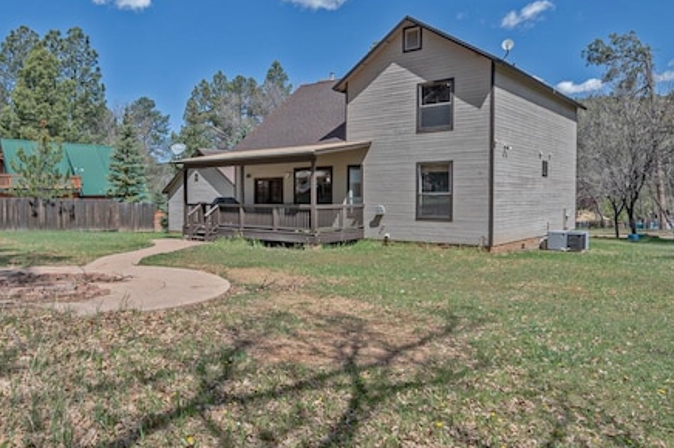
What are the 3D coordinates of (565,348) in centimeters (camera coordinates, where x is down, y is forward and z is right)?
(131, 538, 241)

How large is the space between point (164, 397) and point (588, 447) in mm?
3021

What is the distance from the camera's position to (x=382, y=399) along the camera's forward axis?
3.90 metres

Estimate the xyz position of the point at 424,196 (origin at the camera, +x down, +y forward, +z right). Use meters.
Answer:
(-0.87, 14.87, 2.64)

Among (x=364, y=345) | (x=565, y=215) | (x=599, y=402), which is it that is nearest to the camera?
(x=599, y=402)

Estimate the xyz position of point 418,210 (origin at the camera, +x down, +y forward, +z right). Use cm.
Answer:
(-44, 1493, 246)

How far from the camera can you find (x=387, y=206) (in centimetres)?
1540

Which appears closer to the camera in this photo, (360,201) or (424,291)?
(424,291)

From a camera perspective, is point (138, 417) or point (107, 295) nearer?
point (138, 417)

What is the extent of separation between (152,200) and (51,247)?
788 inches

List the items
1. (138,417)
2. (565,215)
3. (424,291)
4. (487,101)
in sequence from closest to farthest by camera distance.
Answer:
(138,417)
(424,291)
(487,101)
(565,215)

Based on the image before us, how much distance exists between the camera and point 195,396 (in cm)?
371

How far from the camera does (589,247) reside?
17.3 m

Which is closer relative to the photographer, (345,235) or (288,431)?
(288,431)

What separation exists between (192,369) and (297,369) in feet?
3.11

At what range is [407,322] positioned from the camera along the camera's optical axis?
20.4 feet

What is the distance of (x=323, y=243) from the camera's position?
14419 millimetres

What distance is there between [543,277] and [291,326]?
660 cm

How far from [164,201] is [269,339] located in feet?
91.9

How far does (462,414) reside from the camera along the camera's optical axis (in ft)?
12.3

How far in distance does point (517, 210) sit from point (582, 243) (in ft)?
8.87

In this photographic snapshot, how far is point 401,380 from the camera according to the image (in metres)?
4.28

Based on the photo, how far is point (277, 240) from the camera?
47.7 ft
